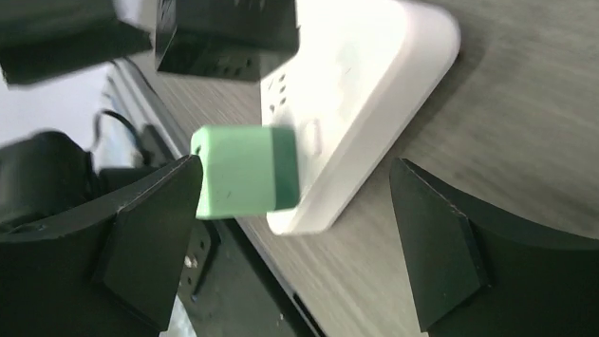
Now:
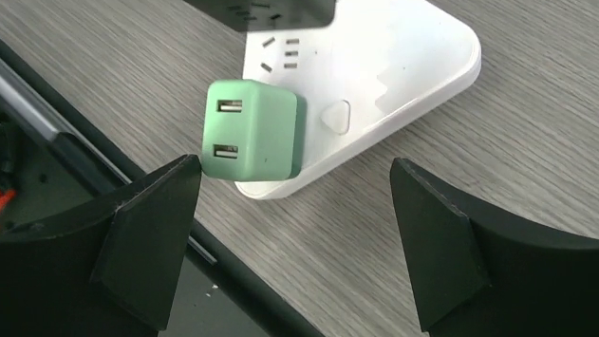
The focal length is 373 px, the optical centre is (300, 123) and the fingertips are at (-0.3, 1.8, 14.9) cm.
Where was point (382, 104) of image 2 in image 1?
[343, 112]
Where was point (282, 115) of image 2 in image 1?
[246, 150]
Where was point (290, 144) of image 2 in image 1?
[266, 176]
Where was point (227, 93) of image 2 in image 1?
[198, 140]
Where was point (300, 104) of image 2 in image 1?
[282, 135]
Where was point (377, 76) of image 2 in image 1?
[338, 84]
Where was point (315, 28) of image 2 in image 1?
[290, 59]
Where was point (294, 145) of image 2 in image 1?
[276, 175]
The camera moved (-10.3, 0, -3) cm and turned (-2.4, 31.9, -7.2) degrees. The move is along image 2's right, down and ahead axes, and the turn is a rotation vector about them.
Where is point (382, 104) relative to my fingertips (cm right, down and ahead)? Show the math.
Match in image 1: (343, 112)
Lens distortion: small
With the camera's turn undone = (343, 112) rotated by (2.4, -31.9, 7.2) degrees = (126, 86)
Shift in x = 126 - 382 = -256 px
Pixels from centre = 126 - 300 = -174 px
Depth = (focal length * move right - pixels from centre * move ahead) / shift = (373 * (-10.3) - (-174) * (-3)) / (-256) = (-3841.9 - 522) / (-256) = -4363.9 / (-256) = 17.0 cm
Right of the camera = (x - centre x) * depth / focal length = (382 - 300) * 17.0 / 373 = 3.7 cm
Down from the camera = (y - centre y) * depth / focal length = (104 - 123) * 17.0 / 373 = -0.9 cm
Offset = (right, down, depth) - fingertips = (3.7, -0.9, 17.0) - (-0.3, 1.8, 14.9) = (4.0, -2.7, 2.1) cm
If I closed now, would that point be between the fingertips? no
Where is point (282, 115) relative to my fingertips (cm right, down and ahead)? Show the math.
Match in image 1: (246, 150)
Lens distortion: small
With the camera's turn undone = (246, 150) rotated by (2.4, -31.9, 7.2) degrees = (-17, 115)
Shift in x = -17 - 282 = -299 px
Pixels from centre = -17 - 300 = -317 px
Depth = (focal length * move right - pixels from centre * move ahead) / shift = (373 * (-10.3) - (-317) * (-3)) / (-299) = (-3841.9 - 951) / (-299) = -4792.9 / (-299) = 16.0 cm
Right of the camera = (x - centre x) * depth / focal length = (282 - 300) * 16.0 / 373 = -0.8 cm
Down from the camera = (y - centre y) * depth / focal length = (115 - 123) * 16.0 / 373 = -0.3 cm
Offset = (right, down, depth) - fingertips = (-0.8, -0.3, 16.0) - (-0.3, 1.8, 14.9) = (-0.5, -2.1, 1.1) cm
If I closed now, would that point be between the fingertips? no
